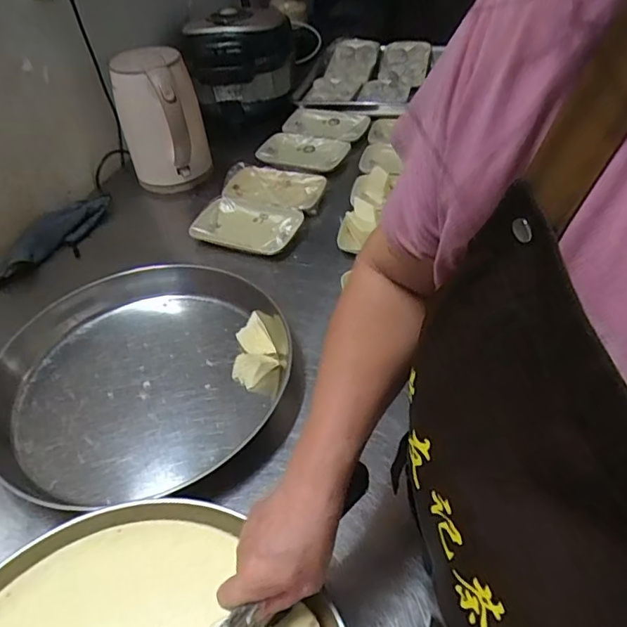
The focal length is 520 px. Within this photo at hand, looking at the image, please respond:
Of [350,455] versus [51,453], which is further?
[51,453]

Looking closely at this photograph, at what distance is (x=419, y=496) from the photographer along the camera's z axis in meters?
0.343

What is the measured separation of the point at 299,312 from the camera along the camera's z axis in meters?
0.795

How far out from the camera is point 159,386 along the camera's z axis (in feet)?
2.330

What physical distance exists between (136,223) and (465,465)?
897mm

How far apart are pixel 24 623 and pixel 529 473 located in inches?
18.30

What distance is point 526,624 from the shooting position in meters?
0.271

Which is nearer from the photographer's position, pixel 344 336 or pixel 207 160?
pixel 344 336

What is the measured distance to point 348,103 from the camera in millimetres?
1298

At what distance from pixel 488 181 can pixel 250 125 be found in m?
1.094

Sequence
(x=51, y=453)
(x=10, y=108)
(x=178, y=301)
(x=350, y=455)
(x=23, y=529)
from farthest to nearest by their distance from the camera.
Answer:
(x=10, y=108), (x=178, y=301), (x=51, y=453), (x=23, y=529), (x=350, y=455)

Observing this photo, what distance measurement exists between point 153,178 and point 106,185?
0.453 feet

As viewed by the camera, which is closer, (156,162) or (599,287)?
(599,287)

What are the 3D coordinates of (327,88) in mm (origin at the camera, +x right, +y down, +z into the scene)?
(35, -580, 1349)

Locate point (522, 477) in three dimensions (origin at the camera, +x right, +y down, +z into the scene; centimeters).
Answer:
(10.6, 8.3, 26.5)

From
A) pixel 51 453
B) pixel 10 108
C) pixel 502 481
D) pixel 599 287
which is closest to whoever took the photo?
pixel 599 287

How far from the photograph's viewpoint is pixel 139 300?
0.839 metres

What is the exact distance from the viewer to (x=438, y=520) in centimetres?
32.7

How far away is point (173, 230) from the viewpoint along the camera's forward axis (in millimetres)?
1032

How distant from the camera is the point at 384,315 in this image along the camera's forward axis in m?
0.416

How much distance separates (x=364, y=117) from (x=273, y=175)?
0.315 metres

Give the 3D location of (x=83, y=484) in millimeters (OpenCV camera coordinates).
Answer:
(-268, 199, 610)

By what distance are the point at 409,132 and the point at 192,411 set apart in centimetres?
46.7
